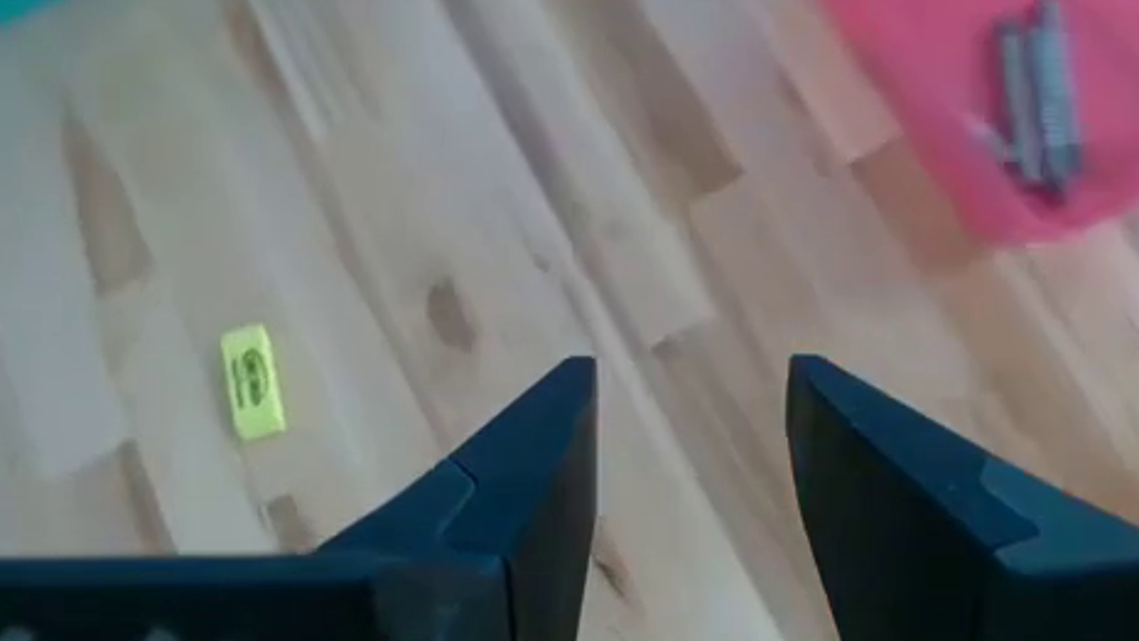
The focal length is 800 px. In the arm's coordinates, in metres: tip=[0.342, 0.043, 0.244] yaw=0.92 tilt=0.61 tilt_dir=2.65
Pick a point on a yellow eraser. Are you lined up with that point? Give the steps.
Yellow eraser: at (249, 347)
Going straight down, the gripper lands at: (711, 431)
Gap right in the picture ≈ -0.213 m
Gap up in the picture ≈ 0.036 m
Picture right, in the arm's axes = (cos(yaw), sin(yaw)) = (cos(0.92), sin(0.92)) = (0.606, 0.796)
Picture up, in the arm's axes = (-sin(yaw), cos(yaw)) = (-0.796, 0.606)
Move = gap right × picture right + gap up × picture up = -0.213 × (0.606, 0.796) + 0.036 × (-0.796, 0.606) = (-0.158, -0.148) m
Goal = tip + move = (0.342, 0.043) + (-0.158, -0.148) = (0.184, -0.105) m
Length of the move = √((-0.158)² + (-0.148)²) = 0.216 m
Lined up (within 0.02 m)? 0.216 ≥ 0.02, so no
